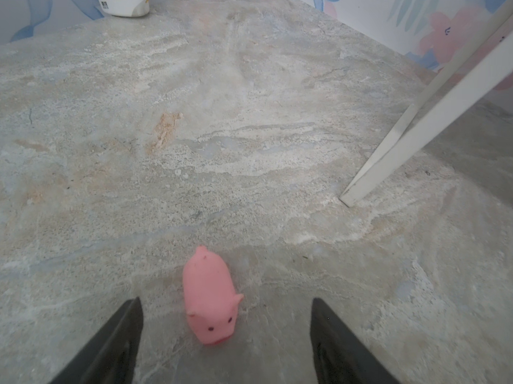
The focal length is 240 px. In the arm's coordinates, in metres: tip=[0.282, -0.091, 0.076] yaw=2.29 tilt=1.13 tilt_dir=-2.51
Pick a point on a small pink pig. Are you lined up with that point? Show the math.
Small pink pig: pixel (209, 301)
Where the gripper would land if lowered vertically: (210, 324)
Error right in the picture ≈ -0.002 m
Error up in the picture ≈ 0.010 m
Picture right, in the arm's axes = (cos(yaw), sin(yaw)) = (cos(2.29), sin(2.29)) = (-0.659, 0.752)
Picture up, in the arm's axes = (-sin(yaw), cos(yaw)) = (-0.752, -0.659)
Move = error right × picture right + error up × picture up = -0.002 × (-0.659, 0.752) + 0.010 × (-0.752, -0.659) = (-0.006, -0.008) m
New position = tip + move = (0.282, -0.091) + (-0.006, -0.008) = (0.276, -0.099) m
Length of the move = √((-0.006)² + (-0.008)²) = 0.010 m
Lined up (within 0.02 m)? 0.010 < 0.02, so yes
